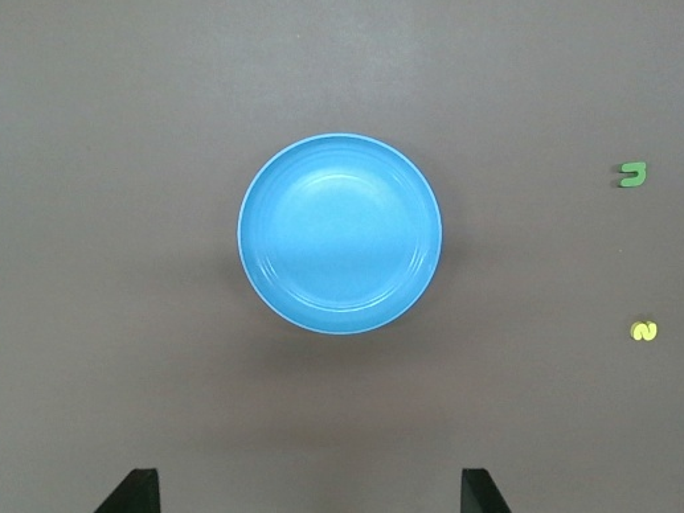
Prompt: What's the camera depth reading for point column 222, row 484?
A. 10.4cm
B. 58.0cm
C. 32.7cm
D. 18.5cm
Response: B. 58.0cm

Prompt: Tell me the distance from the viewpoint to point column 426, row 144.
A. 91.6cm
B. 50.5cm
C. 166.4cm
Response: B. 50.5cm

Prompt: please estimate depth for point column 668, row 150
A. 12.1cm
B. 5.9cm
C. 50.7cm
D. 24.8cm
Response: C. 50.7cm

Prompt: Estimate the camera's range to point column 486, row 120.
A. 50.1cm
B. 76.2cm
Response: A. 50.1cm

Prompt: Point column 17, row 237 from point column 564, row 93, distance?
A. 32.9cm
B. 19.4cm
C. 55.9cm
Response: C. 55.9cm

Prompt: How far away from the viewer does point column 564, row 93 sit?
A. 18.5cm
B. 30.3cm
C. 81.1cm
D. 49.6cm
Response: D. 49.6cm

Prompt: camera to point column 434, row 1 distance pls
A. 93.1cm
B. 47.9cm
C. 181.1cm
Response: B. 47.9cm

